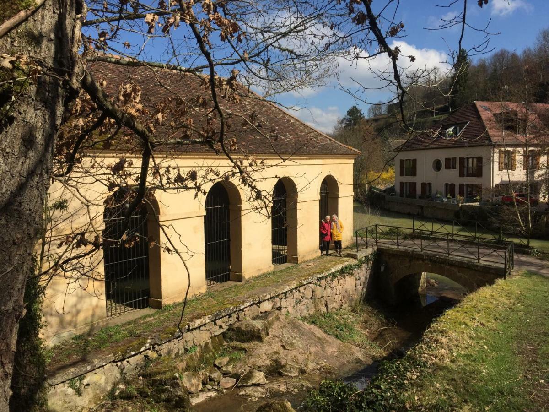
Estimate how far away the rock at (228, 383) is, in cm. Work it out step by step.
Edges: (219, 383), (235, 383)
Actual span ≈ 36.3 cm
Apparent span = 235 - 219 = 16 px
Focal length ≈ 420 px
Distance = focal length * actual span / apparent span = 420 * 36.3 / 16 = 952.9 cm
